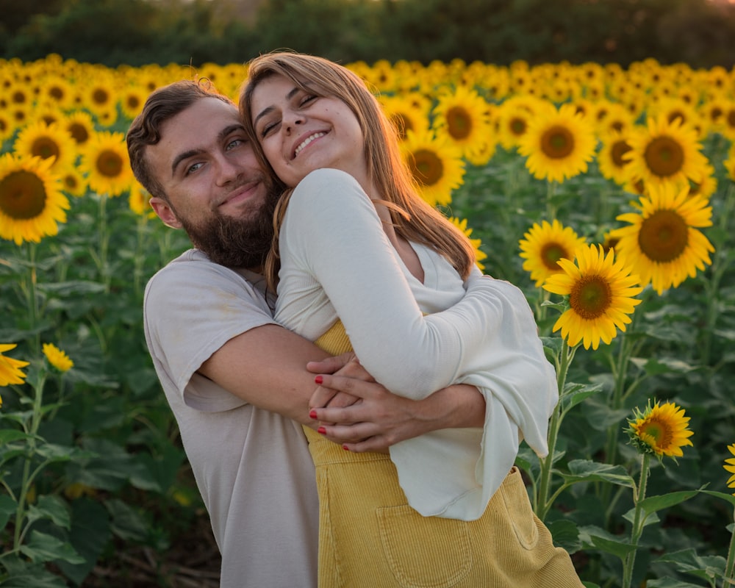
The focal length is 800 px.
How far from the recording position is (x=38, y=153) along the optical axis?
4.82m

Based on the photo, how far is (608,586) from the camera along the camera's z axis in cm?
294

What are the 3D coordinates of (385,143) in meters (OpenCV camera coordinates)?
(0.05, -0.42, 2.26)

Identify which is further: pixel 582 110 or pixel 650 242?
pixel 582 110

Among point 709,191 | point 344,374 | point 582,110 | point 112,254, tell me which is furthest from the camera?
point 582,110

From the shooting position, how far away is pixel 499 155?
741cm

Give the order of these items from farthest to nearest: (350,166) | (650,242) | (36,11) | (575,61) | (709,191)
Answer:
(36,11)
(575,61)
(709,191)
(650,242)
(350,166)

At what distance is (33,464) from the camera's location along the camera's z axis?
324 cm

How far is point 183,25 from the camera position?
27.0 meters

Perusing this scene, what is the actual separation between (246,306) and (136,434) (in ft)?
7.09

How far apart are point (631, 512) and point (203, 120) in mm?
1687

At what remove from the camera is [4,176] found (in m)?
3.51

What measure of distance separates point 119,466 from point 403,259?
184 centimetres

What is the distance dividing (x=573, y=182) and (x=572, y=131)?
130 cm

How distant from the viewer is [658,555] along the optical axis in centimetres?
338

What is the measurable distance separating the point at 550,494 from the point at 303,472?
1644mm

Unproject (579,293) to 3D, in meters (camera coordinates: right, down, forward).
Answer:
(0.58, 0.00, 2.18)

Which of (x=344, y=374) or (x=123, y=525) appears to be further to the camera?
(x=123, y=525)

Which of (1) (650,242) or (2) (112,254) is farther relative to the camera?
(2) (112,254)

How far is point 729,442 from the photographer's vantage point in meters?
3.64

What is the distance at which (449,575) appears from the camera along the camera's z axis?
69.9 inches

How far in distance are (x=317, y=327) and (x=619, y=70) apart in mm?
12888

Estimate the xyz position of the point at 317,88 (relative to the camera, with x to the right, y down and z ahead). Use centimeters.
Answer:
(-13, -55, 215)
